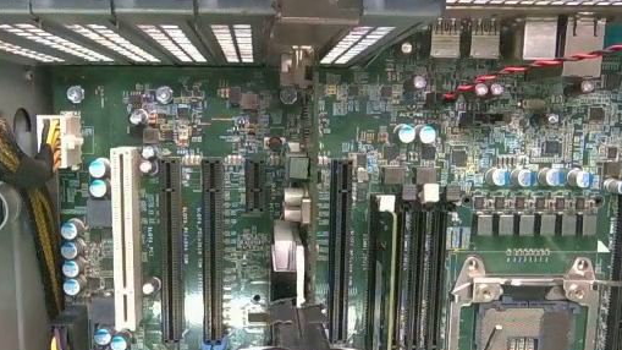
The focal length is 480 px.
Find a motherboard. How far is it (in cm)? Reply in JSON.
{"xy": [456, 215], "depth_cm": 23.5}
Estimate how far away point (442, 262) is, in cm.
23.5
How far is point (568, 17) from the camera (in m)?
0.198
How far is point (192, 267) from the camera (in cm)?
23.5
